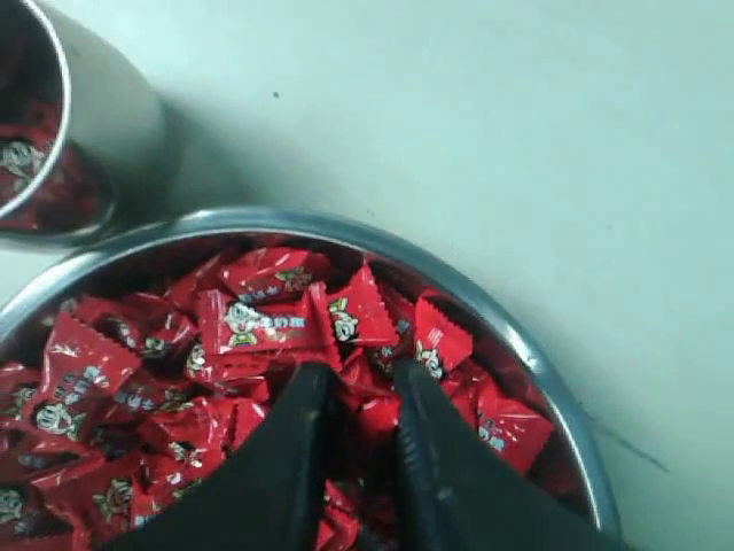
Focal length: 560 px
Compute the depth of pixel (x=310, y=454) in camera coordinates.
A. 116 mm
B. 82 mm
B. 82 mm
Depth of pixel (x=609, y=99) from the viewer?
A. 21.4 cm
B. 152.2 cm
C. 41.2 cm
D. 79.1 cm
A. 21.4 cm
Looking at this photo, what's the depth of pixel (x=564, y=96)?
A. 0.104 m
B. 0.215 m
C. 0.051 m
B. 0.215 m
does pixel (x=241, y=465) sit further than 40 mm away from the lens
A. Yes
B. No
A. Yes
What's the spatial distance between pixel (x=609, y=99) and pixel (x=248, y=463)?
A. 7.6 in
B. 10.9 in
A. 7.6 in
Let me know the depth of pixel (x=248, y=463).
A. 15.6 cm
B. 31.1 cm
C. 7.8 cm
C. 7.8 cm
